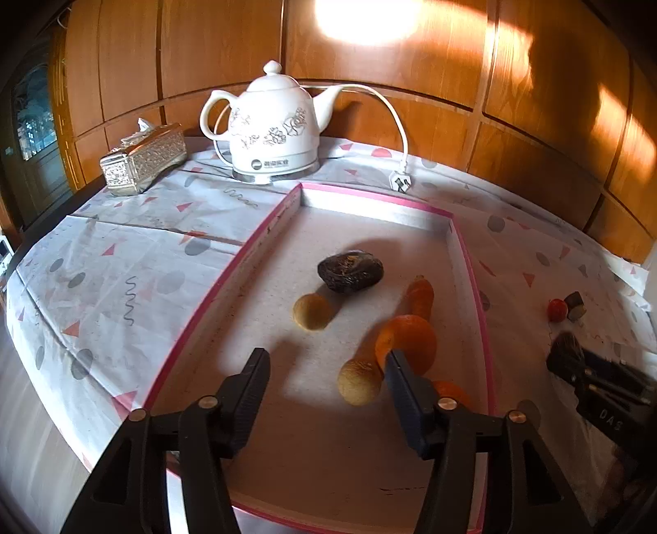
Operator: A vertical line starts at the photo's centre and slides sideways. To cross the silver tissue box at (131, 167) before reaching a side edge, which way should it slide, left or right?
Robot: left
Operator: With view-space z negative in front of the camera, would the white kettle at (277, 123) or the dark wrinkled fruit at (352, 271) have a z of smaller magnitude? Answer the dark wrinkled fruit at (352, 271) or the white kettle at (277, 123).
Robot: the dark wrinkled fruit
